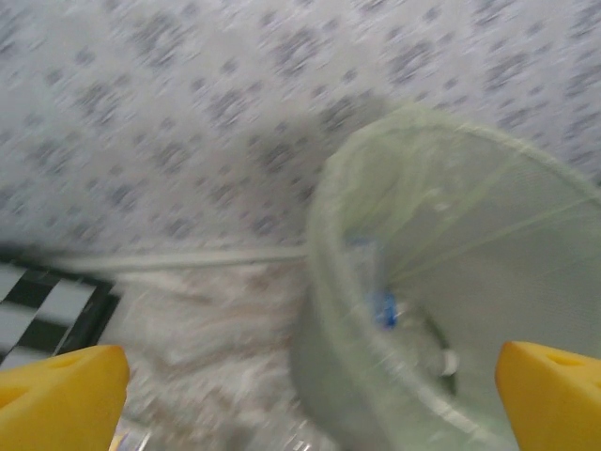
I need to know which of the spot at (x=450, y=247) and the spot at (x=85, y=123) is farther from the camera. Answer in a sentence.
Out of the spot at (x=450, y=247) and the spot at (x=85, y=123), the one further from the camera is the spot at (x=450, y=247).

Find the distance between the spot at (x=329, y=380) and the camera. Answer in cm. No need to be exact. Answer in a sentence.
The distance from the camera to the spot at (x=329, y=380) is 30 cm.

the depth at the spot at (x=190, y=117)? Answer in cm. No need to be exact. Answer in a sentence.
From the lens, the spot at (x=190, y=117) is about 36 cm away.

